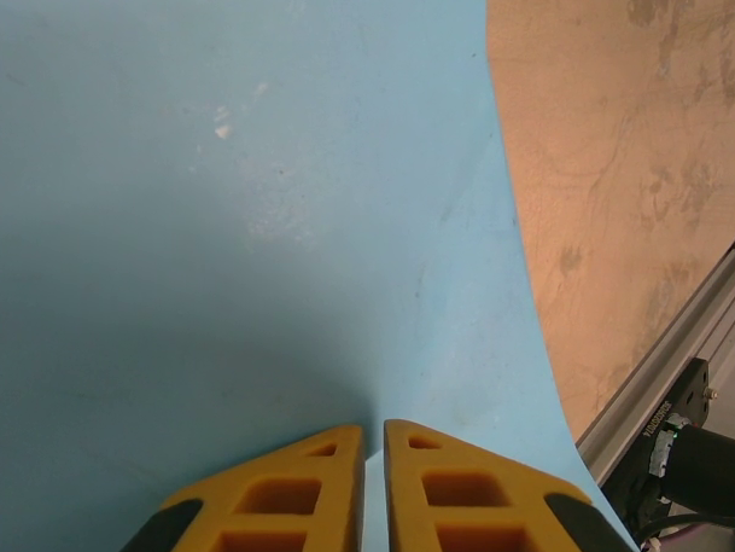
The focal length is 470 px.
From where the picture was taken, the paper @ <225, 225> is about 3 inches away.
In camera coordinates, the point at <610, 338> has a depth of 12 inches.
Seen from the camera, the point at <284, 476> lies at a depth of 3 inches.
